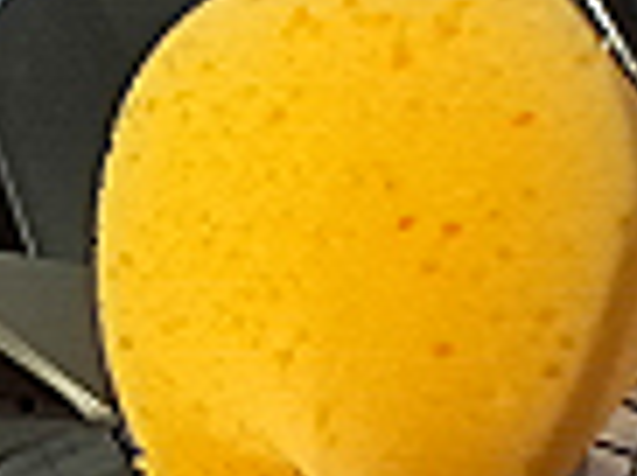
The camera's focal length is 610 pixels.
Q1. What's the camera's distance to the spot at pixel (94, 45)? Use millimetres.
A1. 429

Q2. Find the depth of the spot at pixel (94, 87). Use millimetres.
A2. 433

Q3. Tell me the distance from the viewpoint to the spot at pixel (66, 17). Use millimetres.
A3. 437

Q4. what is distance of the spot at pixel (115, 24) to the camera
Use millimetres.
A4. 372

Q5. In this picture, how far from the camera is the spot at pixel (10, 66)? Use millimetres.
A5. 468

